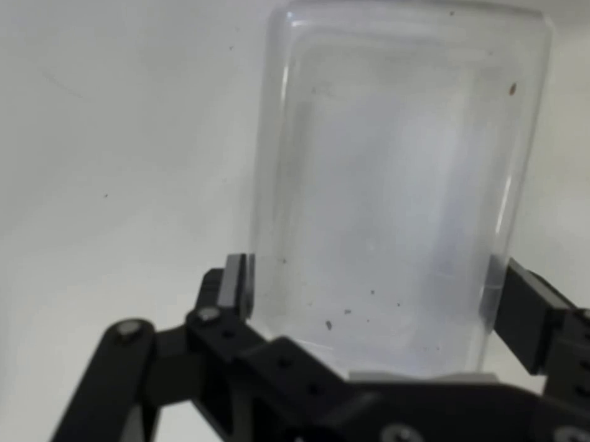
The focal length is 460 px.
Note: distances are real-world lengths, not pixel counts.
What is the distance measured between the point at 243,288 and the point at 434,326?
122 mm

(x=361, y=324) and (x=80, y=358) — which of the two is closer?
(x=361, y=324)

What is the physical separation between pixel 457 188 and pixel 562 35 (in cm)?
7.6

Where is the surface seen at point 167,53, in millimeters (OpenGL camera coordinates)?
(-60, 79, -212)

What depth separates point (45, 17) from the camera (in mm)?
213

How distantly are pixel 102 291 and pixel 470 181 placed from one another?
195mm

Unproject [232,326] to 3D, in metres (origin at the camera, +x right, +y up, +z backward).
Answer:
(-0.016, -0.026, -0.113)

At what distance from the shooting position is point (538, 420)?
0.258 ft

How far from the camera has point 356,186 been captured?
0.214 metres

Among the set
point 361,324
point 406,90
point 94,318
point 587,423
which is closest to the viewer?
point 587,423

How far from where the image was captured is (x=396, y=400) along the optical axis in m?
0.092

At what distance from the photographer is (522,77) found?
0.653ft

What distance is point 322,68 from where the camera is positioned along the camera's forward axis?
0.203 m

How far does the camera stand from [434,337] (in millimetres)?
225

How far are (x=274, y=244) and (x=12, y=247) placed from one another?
0.145 meters

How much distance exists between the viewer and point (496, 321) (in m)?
0.157

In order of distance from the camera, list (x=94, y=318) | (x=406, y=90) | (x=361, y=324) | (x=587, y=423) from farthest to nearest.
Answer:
(x=94, y=318)
(x=361, y=324)
(x=406, y=90)
(x=587, y=423)

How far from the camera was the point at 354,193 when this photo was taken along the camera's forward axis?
215 mm

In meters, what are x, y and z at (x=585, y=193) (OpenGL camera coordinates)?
(0.130, 0.013, -0.210)

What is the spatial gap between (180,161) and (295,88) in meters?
0.066

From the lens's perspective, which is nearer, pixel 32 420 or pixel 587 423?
pixel 587 423

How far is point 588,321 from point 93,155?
0.215 m

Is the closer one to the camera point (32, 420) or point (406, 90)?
point (406, 90)
